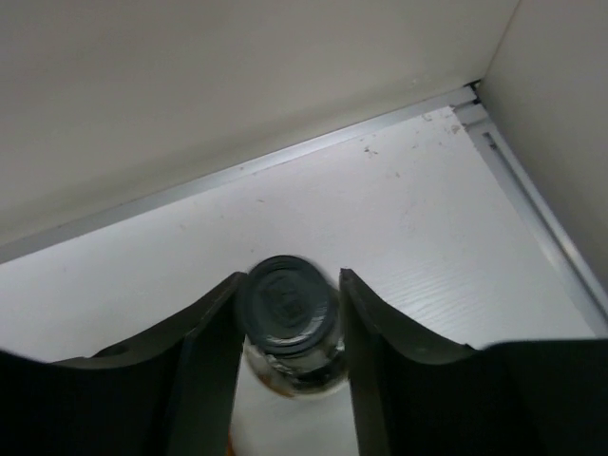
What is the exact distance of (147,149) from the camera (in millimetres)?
374

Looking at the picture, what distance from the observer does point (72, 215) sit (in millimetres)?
424

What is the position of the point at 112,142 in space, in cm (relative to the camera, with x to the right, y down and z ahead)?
(-18.2, -8.3, 34.9)

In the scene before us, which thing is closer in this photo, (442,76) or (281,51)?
(281,51)

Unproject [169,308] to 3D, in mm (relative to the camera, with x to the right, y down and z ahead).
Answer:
(-135, 77, 370)

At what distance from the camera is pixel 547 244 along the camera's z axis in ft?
1.236

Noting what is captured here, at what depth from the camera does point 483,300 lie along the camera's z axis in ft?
1.146

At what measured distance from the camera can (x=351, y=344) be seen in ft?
0.369

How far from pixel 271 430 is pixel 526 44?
17.54 inches

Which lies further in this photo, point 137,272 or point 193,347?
point 137,272

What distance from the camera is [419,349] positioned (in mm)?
71

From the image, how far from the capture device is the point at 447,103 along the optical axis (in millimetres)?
446

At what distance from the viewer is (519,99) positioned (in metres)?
0.410

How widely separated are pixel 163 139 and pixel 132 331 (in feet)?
0.630

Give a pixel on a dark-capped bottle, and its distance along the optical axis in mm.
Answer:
(287,308), 116 mm

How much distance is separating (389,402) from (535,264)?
1.185 ft

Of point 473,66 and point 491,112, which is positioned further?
point 491,112

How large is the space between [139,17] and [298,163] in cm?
21.0
